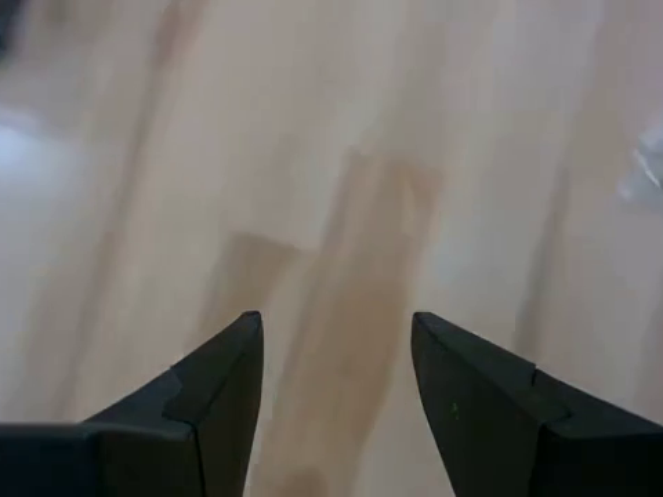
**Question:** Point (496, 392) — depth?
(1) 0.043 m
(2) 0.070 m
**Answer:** (2)

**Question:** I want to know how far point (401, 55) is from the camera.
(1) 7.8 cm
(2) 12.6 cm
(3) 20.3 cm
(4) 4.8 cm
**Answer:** (3)

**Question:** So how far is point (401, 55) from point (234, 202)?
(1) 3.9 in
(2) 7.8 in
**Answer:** (1)

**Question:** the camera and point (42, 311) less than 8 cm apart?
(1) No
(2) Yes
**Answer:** (1)

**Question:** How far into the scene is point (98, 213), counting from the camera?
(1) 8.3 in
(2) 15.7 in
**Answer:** (1)

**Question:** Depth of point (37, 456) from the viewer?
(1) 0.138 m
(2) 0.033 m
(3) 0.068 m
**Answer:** (2)

